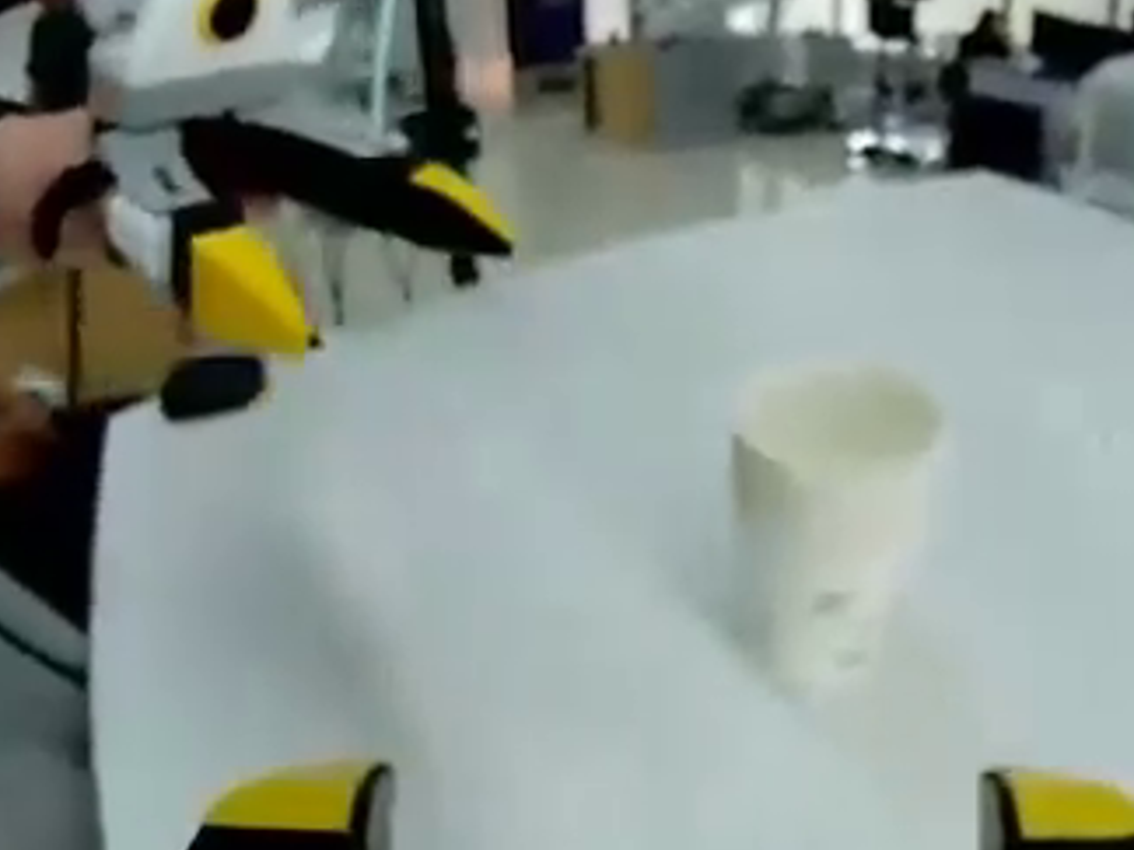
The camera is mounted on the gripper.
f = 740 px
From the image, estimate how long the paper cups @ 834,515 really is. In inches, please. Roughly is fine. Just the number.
5
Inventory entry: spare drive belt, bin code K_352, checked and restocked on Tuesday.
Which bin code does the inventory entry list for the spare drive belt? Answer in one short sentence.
The bin code listed is K_352.
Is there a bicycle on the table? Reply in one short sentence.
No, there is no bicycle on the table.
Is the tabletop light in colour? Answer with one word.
Yes
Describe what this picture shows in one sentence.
A pale cup stands on a white table, with yellow and black gripper fingers at the bottom edge, another yellow and black gripper at the upper left, and a cluttered room behind.
